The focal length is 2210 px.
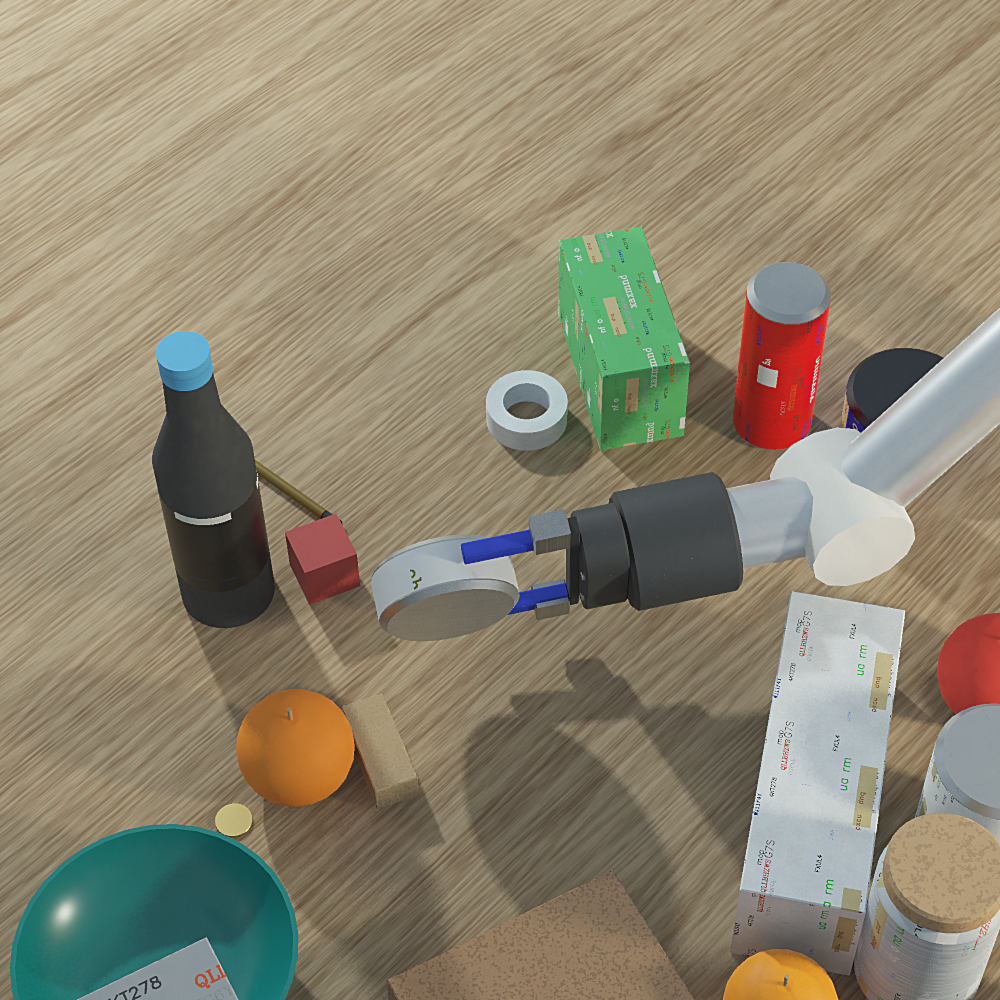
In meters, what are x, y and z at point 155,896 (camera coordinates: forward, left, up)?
(1.277, 0.199, -0.229)

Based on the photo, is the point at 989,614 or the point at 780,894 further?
the point at 989,614

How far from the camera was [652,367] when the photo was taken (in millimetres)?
1429

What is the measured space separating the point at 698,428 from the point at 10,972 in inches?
22.82

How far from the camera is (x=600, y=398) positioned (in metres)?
1.448

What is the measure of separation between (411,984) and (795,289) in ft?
1.621

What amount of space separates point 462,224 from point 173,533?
395mm

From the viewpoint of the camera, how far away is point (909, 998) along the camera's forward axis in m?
1.203

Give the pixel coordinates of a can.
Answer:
(780, 354)

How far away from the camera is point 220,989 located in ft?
3.321

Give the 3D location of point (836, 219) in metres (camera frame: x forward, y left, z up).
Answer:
(1.615, -0.246, 0.205)

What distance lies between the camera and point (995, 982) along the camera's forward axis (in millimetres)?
1247

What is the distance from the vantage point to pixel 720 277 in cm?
158.1

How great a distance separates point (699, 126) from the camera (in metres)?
1.676

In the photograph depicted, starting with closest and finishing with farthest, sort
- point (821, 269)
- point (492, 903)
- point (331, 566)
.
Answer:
point (492, 903) → point (331, 566) → point (821, 269)

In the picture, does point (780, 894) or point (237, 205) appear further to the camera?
point (237, 205)

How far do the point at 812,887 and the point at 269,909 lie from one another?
0.306 metres

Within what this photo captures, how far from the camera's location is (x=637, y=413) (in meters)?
1.462
